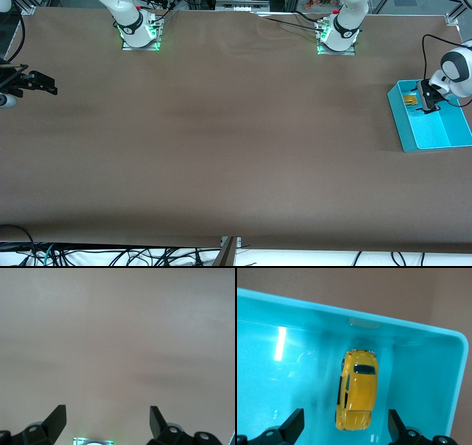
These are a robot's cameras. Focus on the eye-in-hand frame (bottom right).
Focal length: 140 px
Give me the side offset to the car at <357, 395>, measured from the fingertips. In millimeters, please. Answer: 12 millimeters to the right, roughly.
